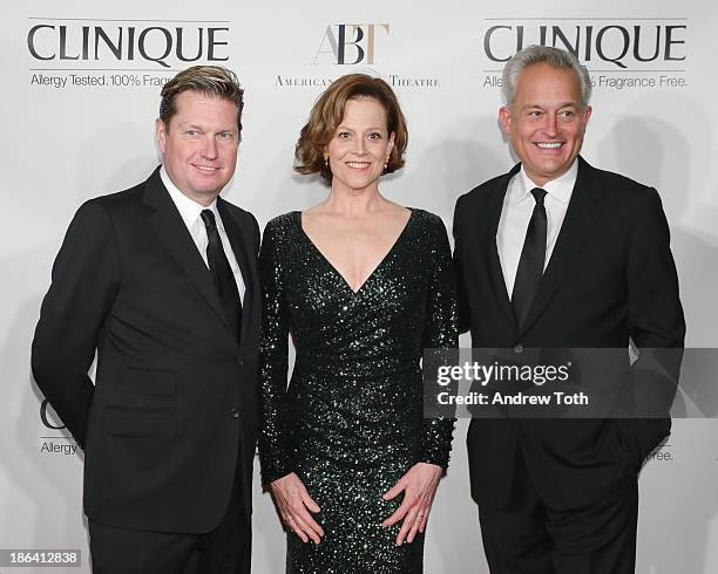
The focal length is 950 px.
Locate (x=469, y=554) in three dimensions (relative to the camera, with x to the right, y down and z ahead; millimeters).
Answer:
(406, 981, 3477)

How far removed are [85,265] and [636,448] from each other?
61.1 inches

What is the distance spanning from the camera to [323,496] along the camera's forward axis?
265cm

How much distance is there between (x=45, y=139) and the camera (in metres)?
3.33

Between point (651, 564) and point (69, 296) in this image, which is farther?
point (651, 564)

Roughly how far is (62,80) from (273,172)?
2.63ft

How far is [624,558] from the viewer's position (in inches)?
105

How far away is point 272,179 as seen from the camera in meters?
3.37

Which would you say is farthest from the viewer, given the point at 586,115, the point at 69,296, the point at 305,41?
the point at 305,41

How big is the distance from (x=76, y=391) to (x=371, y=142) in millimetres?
1041

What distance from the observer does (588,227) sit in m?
2.64

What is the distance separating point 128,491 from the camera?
7.87 ft

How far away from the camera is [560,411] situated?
272 cm

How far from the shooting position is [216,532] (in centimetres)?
255

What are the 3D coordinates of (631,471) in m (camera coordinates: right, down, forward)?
(0.76, 0.52, 2.65)

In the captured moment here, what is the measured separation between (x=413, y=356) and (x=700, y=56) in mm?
1594

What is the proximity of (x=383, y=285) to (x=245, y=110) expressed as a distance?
3.57 feet

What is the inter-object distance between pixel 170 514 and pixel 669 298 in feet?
4.79

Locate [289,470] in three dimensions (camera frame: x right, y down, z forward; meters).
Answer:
(-0.20, 0.52, 2.69)

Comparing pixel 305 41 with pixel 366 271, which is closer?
pixel 366 271

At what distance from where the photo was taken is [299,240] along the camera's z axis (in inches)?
105

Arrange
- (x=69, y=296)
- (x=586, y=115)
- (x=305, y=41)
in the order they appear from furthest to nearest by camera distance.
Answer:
1. (x=305, y=41)
2. (x=586, y=115)
3. (x=69, y=296)
